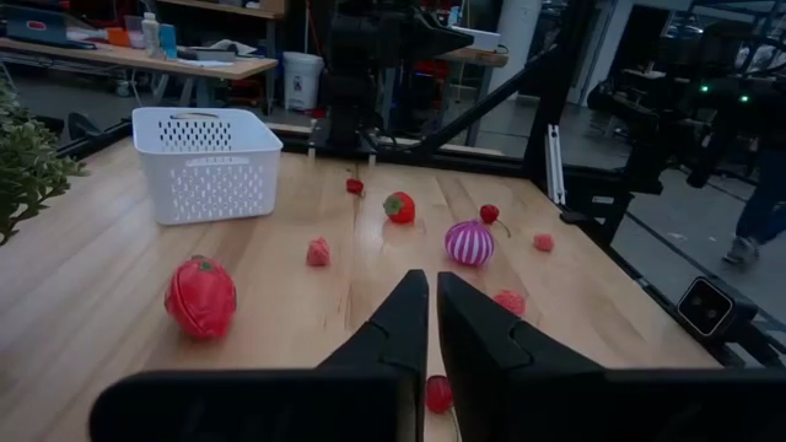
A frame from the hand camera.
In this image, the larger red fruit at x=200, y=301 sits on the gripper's left.
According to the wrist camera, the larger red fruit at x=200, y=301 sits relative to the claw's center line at 9.3 cm down.
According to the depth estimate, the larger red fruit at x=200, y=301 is 28.3 cm from the camera.
